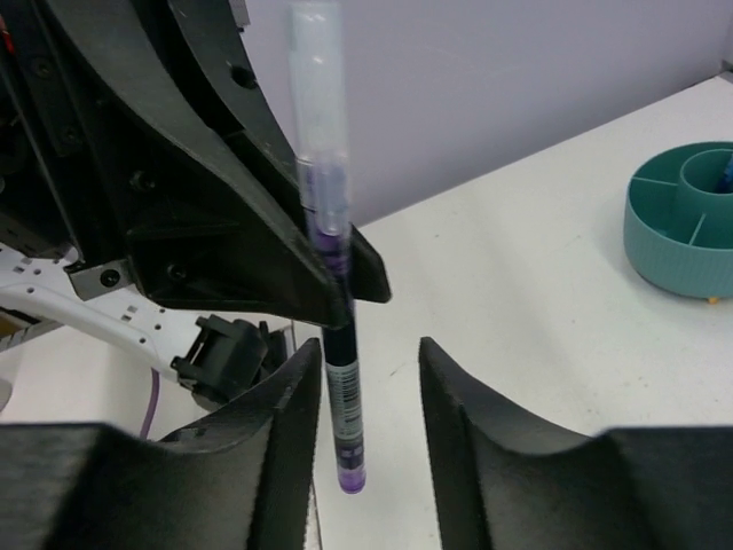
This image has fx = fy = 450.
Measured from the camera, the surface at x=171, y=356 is 16.6 inches away.
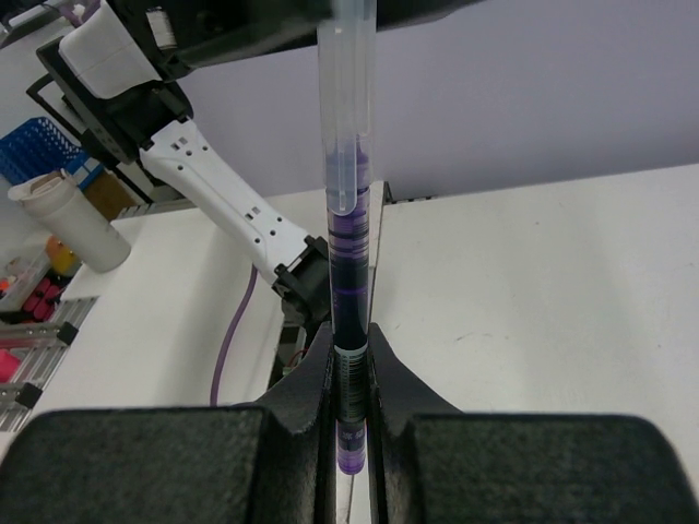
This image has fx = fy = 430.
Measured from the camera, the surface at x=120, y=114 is 16.2 inches away.
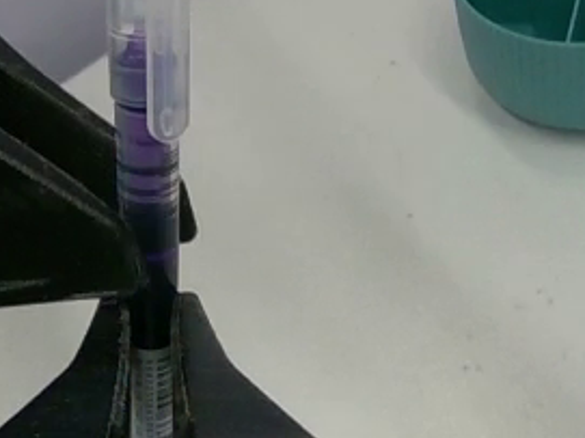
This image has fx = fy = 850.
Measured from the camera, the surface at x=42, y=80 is 6.0 inches away.
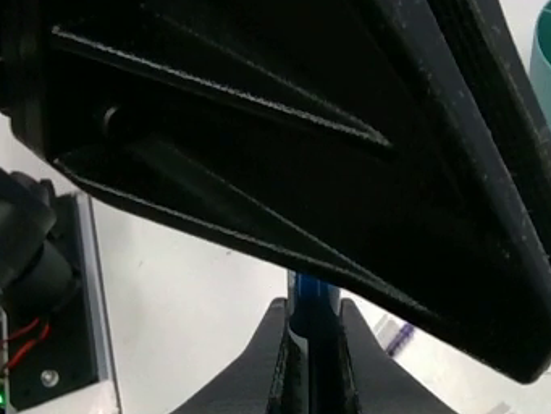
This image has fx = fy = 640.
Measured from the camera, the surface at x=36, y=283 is 20.3 inches away.
